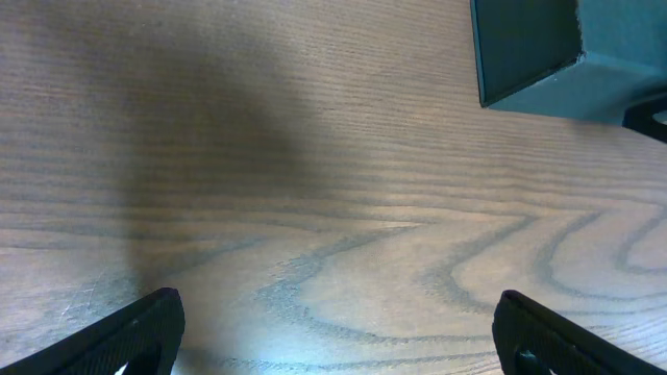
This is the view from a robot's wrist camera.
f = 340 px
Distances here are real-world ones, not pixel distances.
pixel x=96, y=190 ↔ pixel x=356, y=291 distance:
15.6 centimeters
pixel x=339, y=211 z distance from camera:
21.6 centimeters
depth at pixel x=119, y=267:
17.1 centimeters
